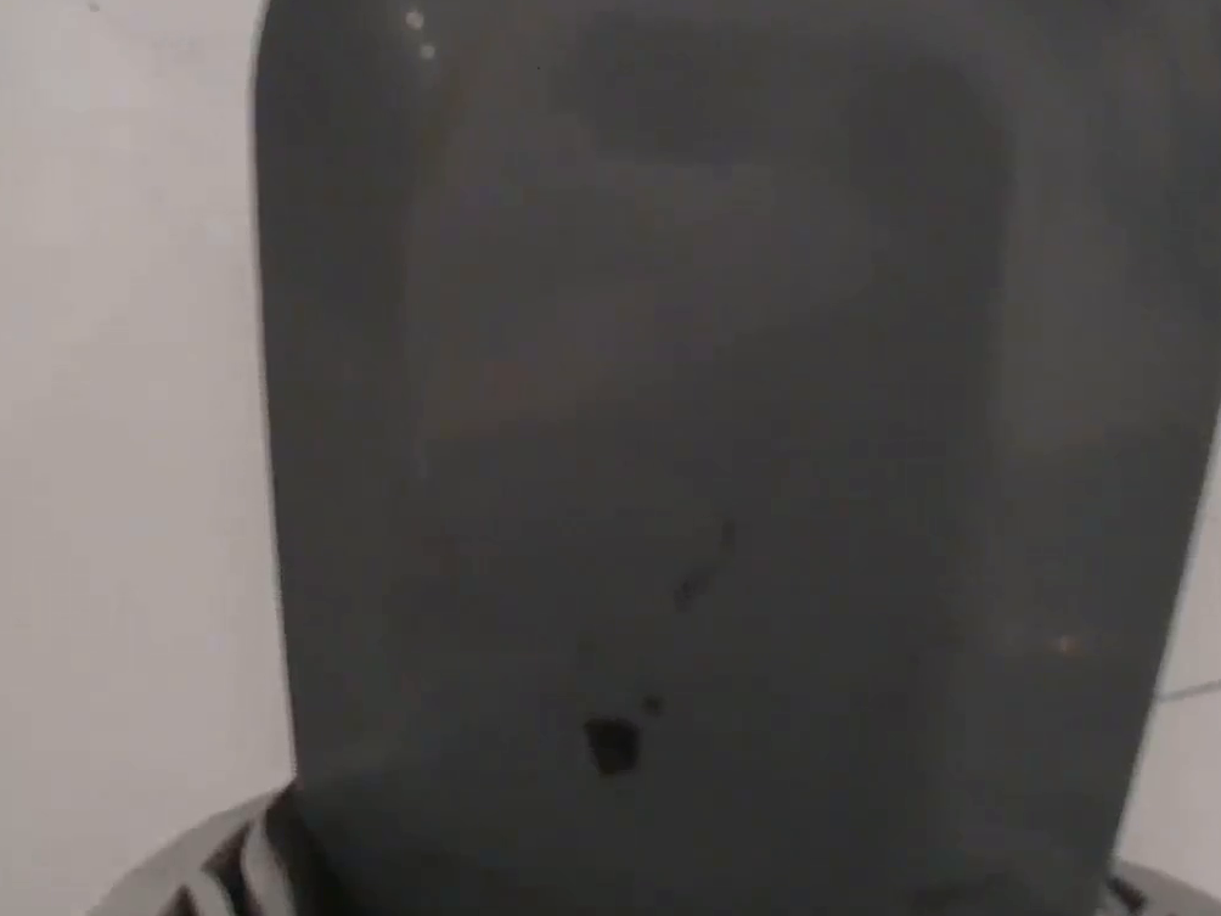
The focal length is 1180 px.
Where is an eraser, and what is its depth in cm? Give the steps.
Pixel: (738, 470)
Endpoints: (267, 431), (1175, 612)
Span in pixels = sqrt((1175 - 267)^2 + (612 - 431)^2) = 926 px
Real span: about 6.3 cm
Distance from the camera = focal length * real span / span in pixels = 1180 * 6.3 / 926 = 8.0 cm
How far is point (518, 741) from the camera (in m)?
0.084
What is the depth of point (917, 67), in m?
0.065
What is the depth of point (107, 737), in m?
0.126
